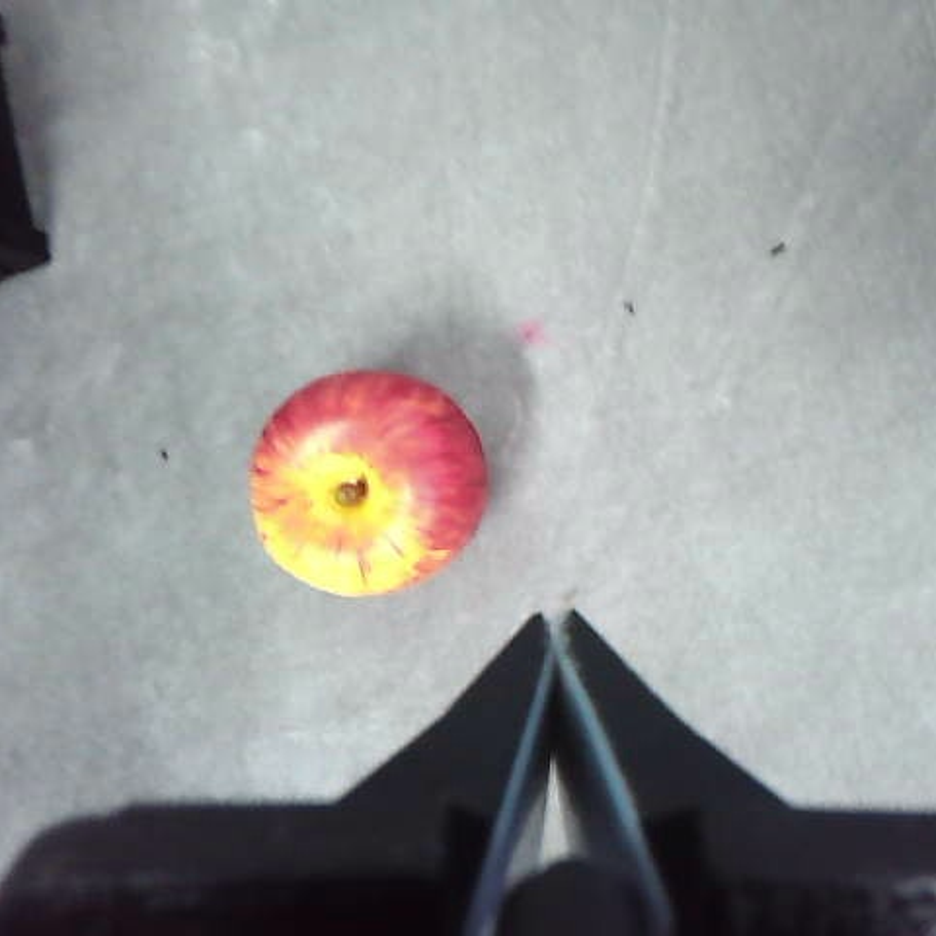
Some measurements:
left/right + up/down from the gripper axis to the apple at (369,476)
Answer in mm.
Left by 58 millimeters, then down by 29 millimeters.

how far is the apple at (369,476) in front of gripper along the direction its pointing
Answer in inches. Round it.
Roughly 5 inches.

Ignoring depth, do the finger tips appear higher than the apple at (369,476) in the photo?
No.

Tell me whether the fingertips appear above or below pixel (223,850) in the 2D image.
Above.

